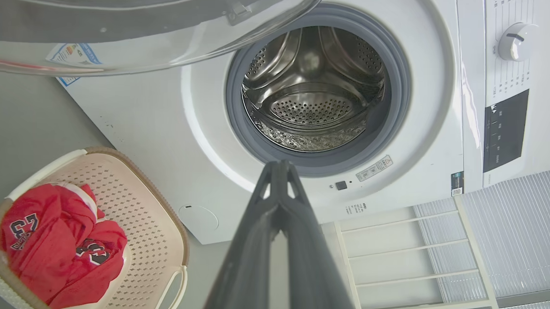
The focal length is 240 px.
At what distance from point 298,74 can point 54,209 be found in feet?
2.308

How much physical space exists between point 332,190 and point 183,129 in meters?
0.361

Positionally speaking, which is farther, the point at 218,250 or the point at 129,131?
the point at 218,250

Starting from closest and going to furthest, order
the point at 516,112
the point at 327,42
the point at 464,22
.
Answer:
the point at 464,22 < the point at 516,112 < the point at 327,42

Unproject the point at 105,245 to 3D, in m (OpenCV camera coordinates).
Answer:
(-0.321, 0.174, 0.455)

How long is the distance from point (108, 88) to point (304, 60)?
55.0cm

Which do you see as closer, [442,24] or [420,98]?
[442,24]

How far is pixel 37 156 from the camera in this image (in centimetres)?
44.2

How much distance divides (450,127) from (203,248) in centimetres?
74.7

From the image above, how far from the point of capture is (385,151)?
0.492 m

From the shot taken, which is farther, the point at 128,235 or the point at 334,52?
the point at 334,52

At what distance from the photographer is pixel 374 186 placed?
1.757 ft

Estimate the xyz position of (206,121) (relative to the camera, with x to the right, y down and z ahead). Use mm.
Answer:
(-143, -70, 506)

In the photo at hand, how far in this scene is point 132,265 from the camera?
521mm

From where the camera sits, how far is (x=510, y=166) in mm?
467

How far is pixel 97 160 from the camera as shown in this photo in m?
0.427

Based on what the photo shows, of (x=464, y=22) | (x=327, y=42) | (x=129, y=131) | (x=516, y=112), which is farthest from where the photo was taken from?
(x=327, y=42)

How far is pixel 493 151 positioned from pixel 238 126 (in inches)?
20.27

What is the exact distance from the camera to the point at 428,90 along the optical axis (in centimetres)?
40.7

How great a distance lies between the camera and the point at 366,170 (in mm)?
524

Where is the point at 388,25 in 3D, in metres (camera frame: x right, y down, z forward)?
(0.178, -0.204, 0.367)

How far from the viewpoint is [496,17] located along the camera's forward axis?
1.076 ft

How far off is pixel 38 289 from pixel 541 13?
84.3cm
